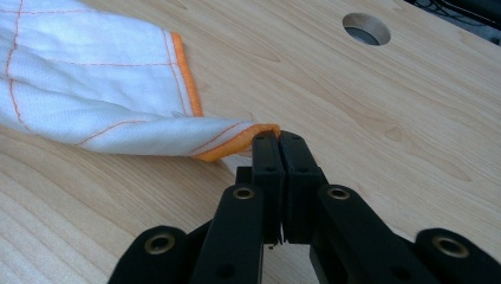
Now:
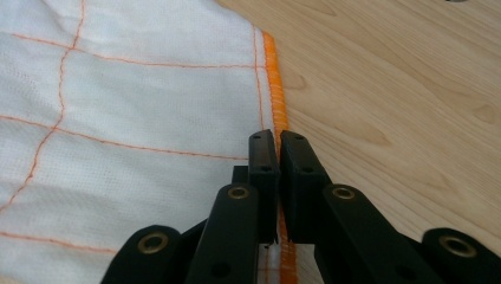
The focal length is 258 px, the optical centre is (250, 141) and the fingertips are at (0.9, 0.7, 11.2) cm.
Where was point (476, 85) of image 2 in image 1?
[389, 112]
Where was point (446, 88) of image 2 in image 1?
[365, 115]
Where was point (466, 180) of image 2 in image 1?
[375, 186]
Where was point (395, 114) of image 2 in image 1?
[323, 138]
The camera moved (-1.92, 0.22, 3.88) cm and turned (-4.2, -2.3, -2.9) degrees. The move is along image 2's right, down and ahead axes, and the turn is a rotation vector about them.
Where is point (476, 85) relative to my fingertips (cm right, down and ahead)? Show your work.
In image 1: (389, 112)
Lens distortion: small
Corrected for the turn = (389, 112) rotated by (4.2, 2.3, 2.9) degrees = (406, 99)
Shift in x = 406 − 476 = -70 px
Pixels from centre = 406 − 250 = 156 px
Depth = (focal length × move right − pixels from centre × move ahead) ÷ shift = (258 × (-1.92) − 156 × 3.88) ÷ (-70) = (-495.36 − 605.28) ÷ (-70) = -1100.64 ÷ (-70) = 15.7 cm
Right of the camera ≈ 14.0 cm
Down from the camera ≈ -3.4 cm
Offset = (right, down, depth) − fingertips = (14.0, -3.4, 15.7) − (0.9, 0.7, 11.2) = (13.1, -4.1, 4.5) cm
Would the fingertips close on that exact spot? no
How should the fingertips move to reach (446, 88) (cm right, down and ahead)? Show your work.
In image 1: (365, 115)
Lens distortion: small
Corrected for the turn = (365, 115) rotated by (4.2, 2.3, 2.9) degrees = (381, 101)
Shift in x = 381 − 446 = -65 px
Pixels from centre = 381 − 250 = 131 px
Depth = (focal length × move right − pixels from centre × move ahead) ÷ shift = (258 × (-1.92) − 131 × 3.88) ÷ (-65) = (-495.36 − 508.28) ÷ (-65) = -1003.64 ÷ (-65) = 15.4 cm
Right of the camera = (x − centre x) × depth ÷ focal length = (446 − 250) × 15.4 ÷ 258 = 11.7 cm
Down from the camera = (y − centre y) × depth ÷ focal length = (88 − 141) × 15.4 ÷ 258 = -3.2 cm
Offset = (right, down, depth) − fingertips = (11.7, -3.2, 15.4) − (0.9, 0.7, 11.2) = (10.8, -3.9, 4.2) cm
Would the fingertips close on that exact spot? no
